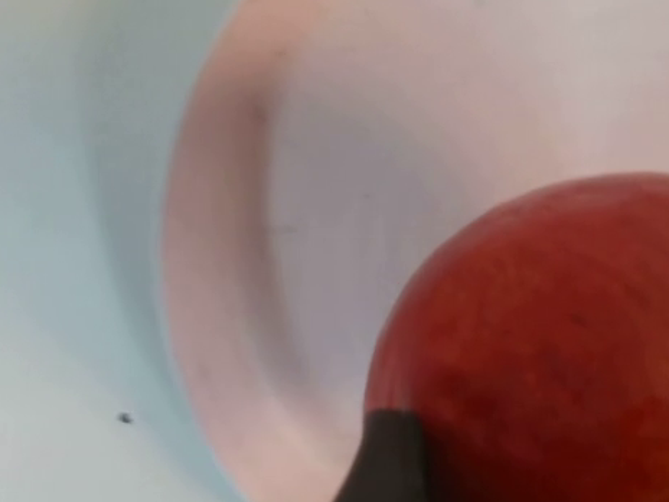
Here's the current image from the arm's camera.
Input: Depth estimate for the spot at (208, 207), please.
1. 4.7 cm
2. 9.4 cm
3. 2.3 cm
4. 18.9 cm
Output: 4
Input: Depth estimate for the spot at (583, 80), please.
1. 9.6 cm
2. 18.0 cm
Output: 2
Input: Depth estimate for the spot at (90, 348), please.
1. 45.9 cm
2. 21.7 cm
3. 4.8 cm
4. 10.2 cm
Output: 2
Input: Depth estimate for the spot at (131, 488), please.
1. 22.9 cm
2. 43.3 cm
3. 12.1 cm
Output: 1
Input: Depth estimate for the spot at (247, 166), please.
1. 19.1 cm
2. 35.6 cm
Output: 1
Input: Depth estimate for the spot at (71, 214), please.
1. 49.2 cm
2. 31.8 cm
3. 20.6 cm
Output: 3
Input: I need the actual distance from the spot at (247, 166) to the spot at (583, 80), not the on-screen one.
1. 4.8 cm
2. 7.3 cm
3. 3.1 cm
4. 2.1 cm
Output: 2
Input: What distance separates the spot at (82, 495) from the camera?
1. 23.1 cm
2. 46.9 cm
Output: 1
